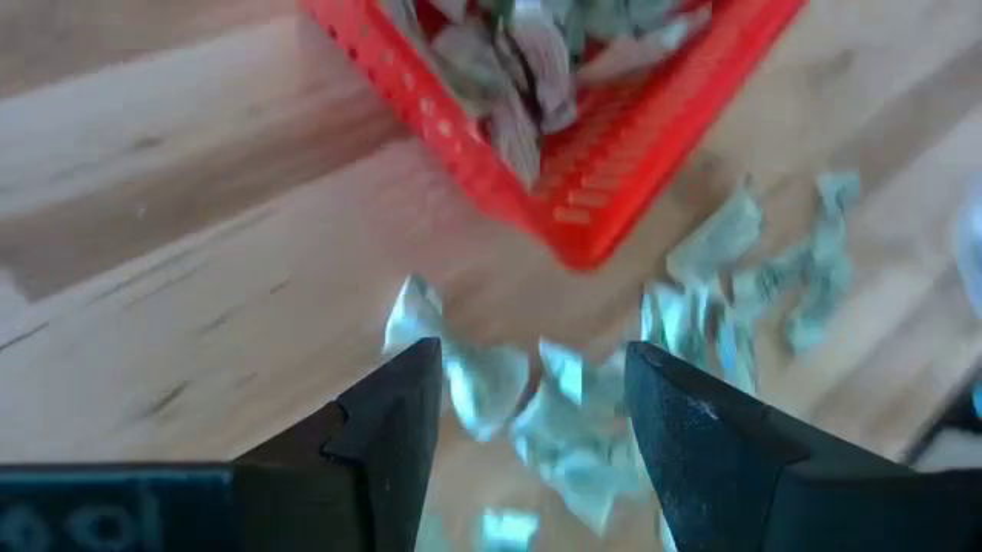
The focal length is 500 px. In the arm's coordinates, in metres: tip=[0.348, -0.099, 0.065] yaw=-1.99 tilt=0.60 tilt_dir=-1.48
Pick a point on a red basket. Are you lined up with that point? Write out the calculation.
Red basket: at (611, 160)
Going straight down, the gripper lands at: (428, 327)
Gap right in the image ≈ 0.044 m
Gap up in the image ≈ 0.054 m
Image right, in the arm's axes = (cos(yaw), sin(yaw)) = (cos(-1.99), sin(-1.99)) = (-0.407, -0.913)
Image up, in the arm's axes = (-sin(yaw), cos(yaw)) = (0.913, -0.407)
Move = gap right * image right + gap up * image up = 0.044 * (-0.407, -0.913) + 0.054 * (0.913, -0.407) = (0.031, -0.062) m
Goal = tip + move = (0.348, -0.099) + (0.031, -0.062) = (0.379, -0.161) m
Distance to move = sqrt(0.031^2 + (-0.062)^2) = 0.069 m
Lined up (within 0.02 m)? 0.069 >= 0.02, so no
